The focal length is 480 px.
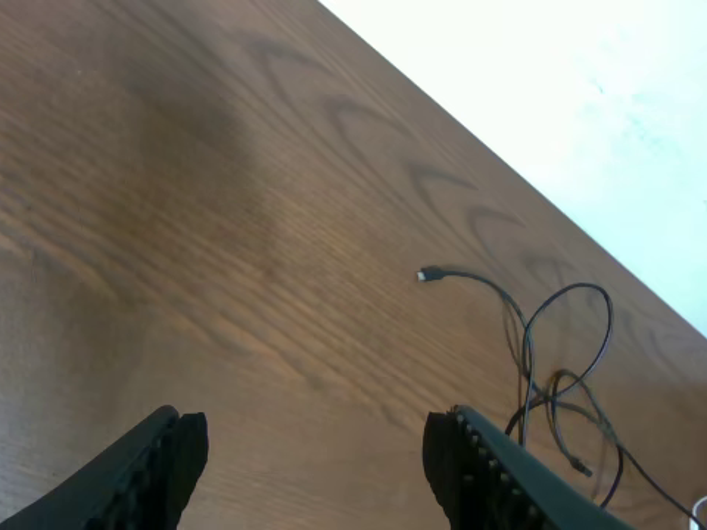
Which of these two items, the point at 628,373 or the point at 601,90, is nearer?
the point at 601,90

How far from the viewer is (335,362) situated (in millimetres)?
407

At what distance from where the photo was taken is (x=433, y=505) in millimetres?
443

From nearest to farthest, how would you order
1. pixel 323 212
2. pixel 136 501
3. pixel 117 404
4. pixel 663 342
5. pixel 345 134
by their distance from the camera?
1. pixel 136 501
2. pixel 117 404
3. pixel 323 212
4. pixel 345 134
5. pixel 663 342

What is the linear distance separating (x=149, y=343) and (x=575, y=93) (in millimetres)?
461

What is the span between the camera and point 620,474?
63.1 centimetres

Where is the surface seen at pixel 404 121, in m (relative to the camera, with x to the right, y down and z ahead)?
(0.052, -0.152, 0.511)

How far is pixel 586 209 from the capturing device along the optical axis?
2.123ft

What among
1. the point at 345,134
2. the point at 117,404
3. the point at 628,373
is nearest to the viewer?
the point at 117,404

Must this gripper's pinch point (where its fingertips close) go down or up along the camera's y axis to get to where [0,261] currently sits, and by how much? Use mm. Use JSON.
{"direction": "up", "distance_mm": 36}

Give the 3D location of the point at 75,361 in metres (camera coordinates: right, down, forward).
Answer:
(-0.178, 0.062, 0.291)

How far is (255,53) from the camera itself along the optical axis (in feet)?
1.363

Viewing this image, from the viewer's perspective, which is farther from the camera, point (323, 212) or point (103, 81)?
point (323, 212)

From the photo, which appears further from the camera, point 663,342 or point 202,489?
point 663,342

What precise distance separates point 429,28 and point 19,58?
1.155 ft

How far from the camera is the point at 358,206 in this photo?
1.489ft

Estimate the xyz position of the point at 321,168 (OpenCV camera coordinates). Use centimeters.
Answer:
(-3.0, -8.8, 43.6)

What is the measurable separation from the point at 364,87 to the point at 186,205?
23.3 cm

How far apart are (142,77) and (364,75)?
0.225 metres

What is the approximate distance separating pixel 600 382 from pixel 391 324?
0.356 m

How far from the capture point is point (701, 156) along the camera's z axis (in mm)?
529

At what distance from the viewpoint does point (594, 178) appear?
1.950 ft

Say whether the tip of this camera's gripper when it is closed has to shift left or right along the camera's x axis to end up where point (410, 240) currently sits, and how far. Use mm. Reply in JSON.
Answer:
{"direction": "right", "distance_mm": 64}

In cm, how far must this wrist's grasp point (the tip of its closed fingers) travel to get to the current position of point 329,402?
31.3

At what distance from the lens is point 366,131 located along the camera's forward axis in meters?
0.476

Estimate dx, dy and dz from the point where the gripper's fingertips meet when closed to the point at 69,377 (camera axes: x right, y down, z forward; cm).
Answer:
(-17.1, 3.7, 19.3)

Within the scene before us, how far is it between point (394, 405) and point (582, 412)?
0.995ft
